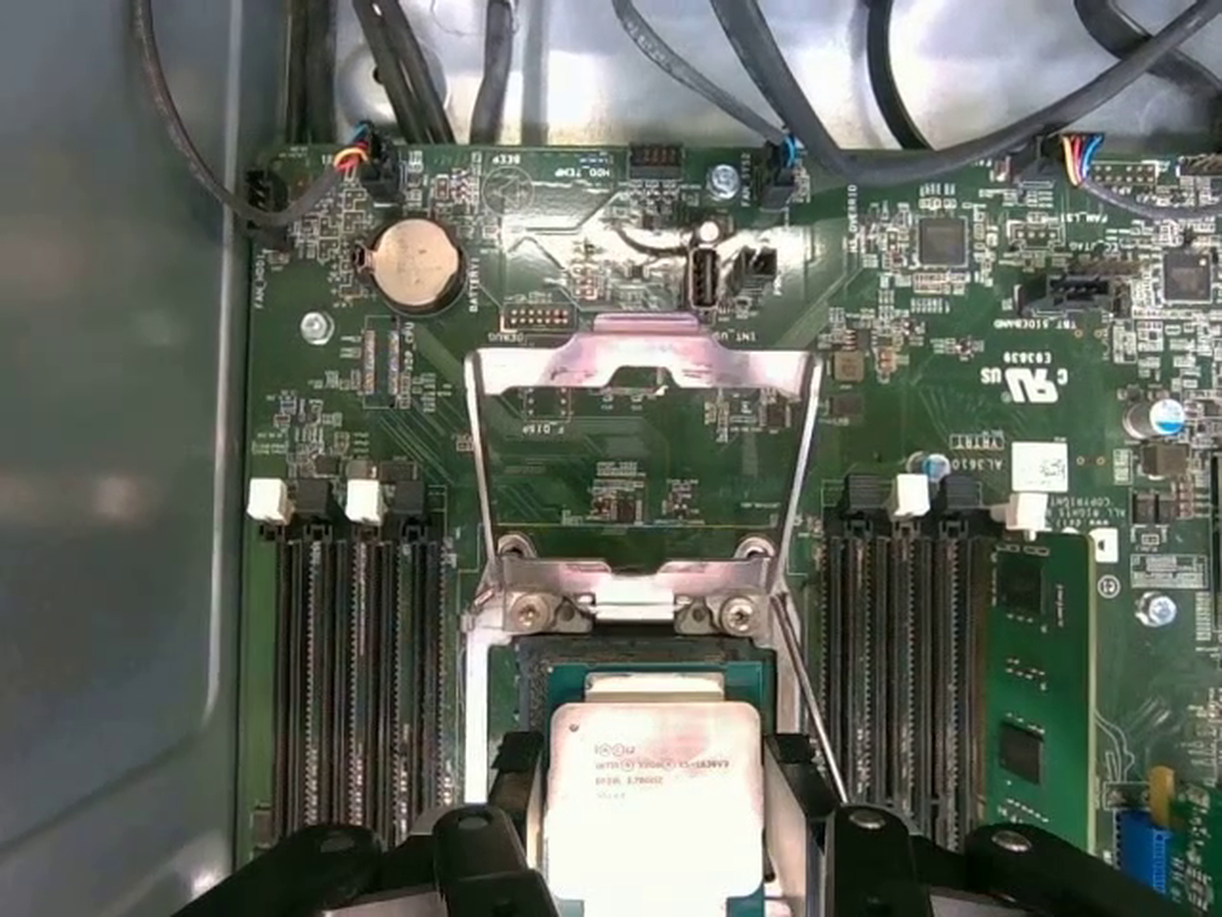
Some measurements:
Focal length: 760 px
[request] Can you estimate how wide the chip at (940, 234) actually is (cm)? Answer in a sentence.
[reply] I'd estimate 1.1 centimetres.
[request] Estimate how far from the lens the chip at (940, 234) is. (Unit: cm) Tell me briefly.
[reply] About 17.6 centimetres.
